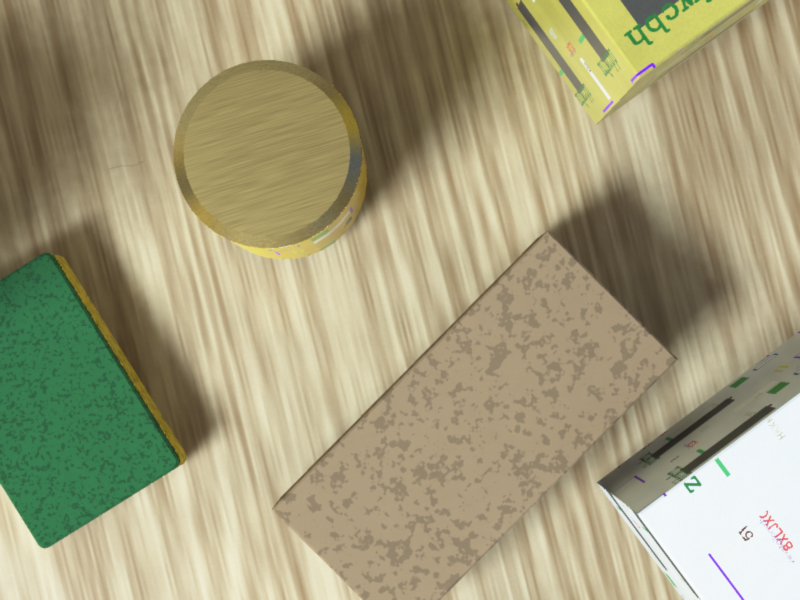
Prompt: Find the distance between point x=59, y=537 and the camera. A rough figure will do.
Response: 85 centimeters

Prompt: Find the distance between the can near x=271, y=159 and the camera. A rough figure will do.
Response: 77 centimeters

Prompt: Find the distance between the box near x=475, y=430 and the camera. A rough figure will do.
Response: 82 centimeters

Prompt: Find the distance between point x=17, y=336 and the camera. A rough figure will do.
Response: 86 centimeters

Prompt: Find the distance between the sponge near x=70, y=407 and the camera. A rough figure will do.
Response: 86 centimeters

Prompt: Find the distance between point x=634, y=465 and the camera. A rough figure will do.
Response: 86 centimeters

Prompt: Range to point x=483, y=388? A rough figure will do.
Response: 82 centimeters

